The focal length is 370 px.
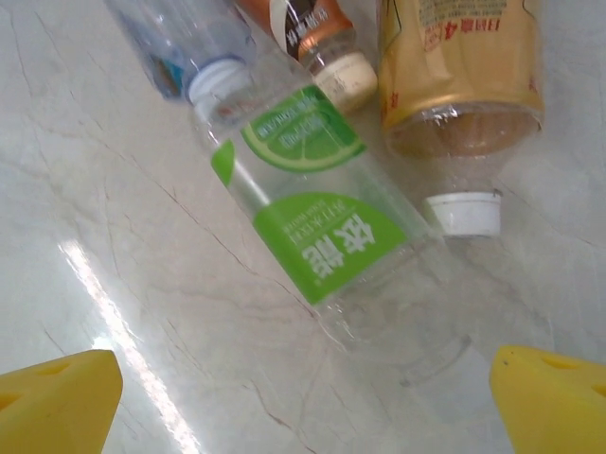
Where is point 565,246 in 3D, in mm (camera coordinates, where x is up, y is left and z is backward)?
(-9, -131, -181)

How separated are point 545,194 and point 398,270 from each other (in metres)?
0.108

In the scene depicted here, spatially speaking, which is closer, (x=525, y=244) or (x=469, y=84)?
(x=469, y=84)

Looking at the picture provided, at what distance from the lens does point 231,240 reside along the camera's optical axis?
19.6cm

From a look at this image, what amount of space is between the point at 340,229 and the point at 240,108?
6.6cm

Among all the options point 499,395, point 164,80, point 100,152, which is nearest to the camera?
point 499,395

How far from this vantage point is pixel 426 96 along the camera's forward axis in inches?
5.38

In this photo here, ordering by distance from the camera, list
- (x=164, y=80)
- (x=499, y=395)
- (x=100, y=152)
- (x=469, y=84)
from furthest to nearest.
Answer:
(x=100, y=152)
(x=164, y=80)
(x=469, y=84)
(x=499, y=395)

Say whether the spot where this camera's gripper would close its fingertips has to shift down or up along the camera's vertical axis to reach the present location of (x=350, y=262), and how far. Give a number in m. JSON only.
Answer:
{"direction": "up", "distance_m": 0.023}

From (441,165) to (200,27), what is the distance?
13.4 centimetres

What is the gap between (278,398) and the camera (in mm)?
182

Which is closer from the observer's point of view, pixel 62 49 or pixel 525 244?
pixel 525 244

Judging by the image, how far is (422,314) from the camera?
135 mm

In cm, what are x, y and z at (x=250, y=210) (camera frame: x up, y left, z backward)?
(0.7, 1.8, -14.3)

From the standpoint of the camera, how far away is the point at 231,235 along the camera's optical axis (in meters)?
0.197

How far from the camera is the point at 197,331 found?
191 millimetres

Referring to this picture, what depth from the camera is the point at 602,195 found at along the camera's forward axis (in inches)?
7.19

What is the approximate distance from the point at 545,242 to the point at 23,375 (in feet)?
0.686

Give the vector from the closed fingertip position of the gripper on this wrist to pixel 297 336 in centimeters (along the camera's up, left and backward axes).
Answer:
(-1.9, 0.2, -9.3)

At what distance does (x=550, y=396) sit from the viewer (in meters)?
0.073

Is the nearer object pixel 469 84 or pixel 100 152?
pixel 469 84

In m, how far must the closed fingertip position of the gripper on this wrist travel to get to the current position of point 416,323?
0.059

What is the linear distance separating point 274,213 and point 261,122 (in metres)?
0.036

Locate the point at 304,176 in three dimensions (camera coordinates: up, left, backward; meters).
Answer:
(0.019, -0.002, -0.139)

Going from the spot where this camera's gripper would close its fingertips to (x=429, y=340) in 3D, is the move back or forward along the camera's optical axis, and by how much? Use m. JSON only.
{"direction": "forward", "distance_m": 0.043}

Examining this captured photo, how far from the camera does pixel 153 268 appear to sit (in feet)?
0.649

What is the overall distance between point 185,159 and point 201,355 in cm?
10.5
